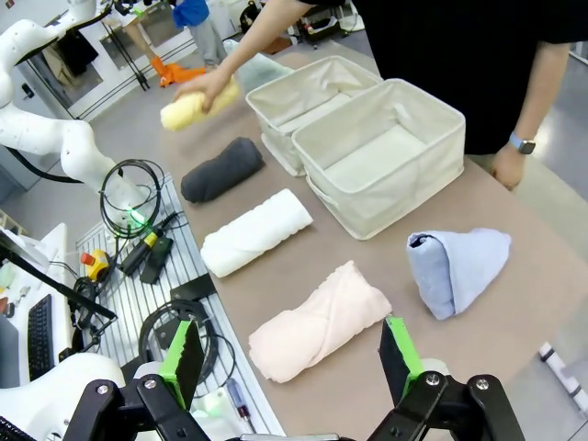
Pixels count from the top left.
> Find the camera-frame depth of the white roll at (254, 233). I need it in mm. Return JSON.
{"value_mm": 617}
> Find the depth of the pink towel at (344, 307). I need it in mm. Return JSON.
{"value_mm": 475}
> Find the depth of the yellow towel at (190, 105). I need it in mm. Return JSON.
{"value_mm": 781}
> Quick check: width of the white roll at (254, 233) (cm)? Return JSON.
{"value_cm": 8.1}
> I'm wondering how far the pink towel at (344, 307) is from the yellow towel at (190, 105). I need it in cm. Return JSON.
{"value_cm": 62.4}
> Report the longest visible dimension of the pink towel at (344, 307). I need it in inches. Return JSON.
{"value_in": 8.2}
